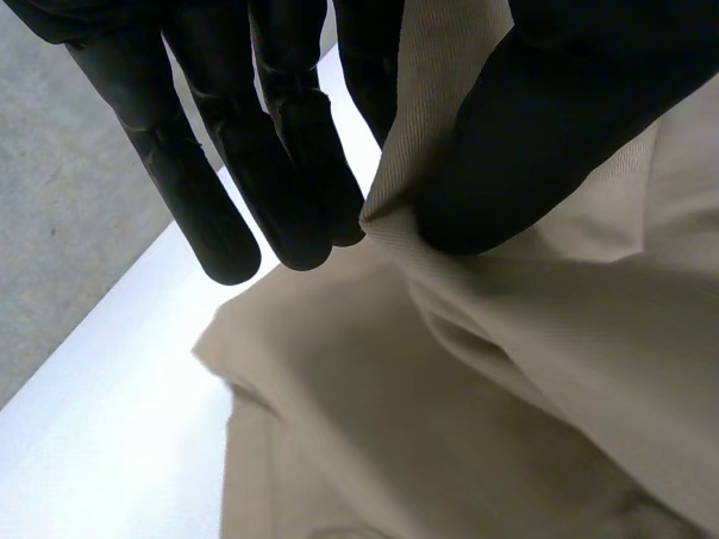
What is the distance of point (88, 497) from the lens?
0.365m

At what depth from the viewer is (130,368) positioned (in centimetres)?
46.0

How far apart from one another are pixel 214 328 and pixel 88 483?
0.162 m

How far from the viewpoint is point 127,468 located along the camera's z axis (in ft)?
1.181

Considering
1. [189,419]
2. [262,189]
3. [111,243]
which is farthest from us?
[111,243]

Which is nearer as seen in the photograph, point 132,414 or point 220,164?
point 132,414

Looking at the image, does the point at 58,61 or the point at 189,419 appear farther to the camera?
the point at 58,61

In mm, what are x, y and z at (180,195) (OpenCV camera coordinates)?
(-47, -19, 121)

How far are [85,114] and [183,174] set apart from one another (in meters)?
0.557

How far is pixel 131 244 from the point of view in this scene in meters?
0.632

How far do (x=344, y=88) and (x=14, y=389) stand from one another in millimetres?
573

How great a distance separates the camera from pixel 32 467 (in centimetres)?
44.6

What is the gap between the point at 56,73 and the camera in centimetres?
53.9

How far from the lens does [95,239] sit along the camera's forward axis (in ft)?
1.983

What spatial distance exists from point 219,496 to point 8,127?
497mm

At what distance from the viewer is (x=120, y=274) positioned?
0.632 metres

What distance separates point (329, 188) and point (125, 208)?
1.868 ft

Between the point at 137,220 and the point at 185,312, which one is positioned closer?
the point at 185,312

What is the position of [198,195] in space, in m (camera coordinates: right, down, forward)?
(-0.042, -0.019, 0.122)

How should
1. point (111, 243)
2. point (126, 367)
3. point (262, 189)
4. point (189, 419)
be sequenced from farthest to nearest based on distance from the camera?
point (111, 243) → point (126, 367) → point (189, 419) → point (262, 189)

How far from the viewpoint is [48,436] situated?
467mm

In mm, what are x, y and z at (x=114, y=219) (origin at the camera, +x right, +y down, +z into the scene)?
(-325, -66, 613)

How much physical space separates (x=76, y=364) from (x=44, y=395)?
0.051m
